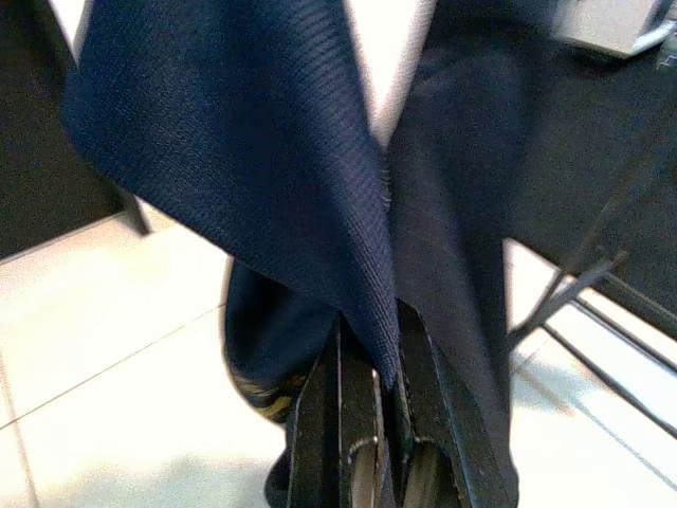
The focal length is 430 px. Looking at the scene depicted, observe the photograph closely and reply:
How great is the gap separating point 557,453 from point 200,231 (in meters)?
0.88

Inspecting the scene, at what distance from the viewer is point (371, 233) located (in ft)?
0.23

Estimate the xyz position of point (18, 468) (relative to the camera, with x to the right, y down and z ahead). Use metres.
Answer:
(-0.554, 0.389, 0.751)

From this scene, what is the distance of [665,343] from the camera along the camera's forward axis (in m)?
0.91

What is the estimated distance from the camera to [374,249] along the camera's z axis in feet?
0.23

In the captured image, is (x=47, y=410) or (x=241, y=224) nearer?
(x=241, y=224)

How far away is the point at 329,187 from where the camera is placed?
0.07m

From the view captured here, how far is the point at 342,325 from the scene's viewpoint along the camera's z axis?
0.08 m

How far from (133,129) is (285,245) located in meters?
0.03

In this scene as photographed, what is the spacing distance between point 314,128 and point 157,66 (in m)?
0.03

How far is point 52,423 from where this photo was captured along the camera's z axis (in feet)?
2.61

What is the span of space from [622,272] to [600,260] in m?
0.18

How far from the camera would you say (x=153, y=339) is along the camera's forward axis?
0.91m

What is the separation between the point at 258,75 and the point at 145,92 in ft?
0.06

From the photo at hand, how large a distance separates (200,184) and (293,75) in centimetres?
2.4

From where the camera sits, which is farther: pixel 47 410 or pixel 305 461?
pixel 47 410

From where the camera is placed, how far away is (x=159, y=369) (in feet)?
2.83

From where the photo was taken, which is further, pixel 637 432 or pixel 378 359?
pixel 637 432

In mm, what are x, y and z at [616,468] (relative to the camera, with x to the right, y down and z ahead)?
(490, 388, 742)

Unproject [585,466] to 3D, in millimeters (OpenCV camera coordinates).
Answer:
(438, 385, 743)

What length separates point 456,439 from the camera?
0.07 metres
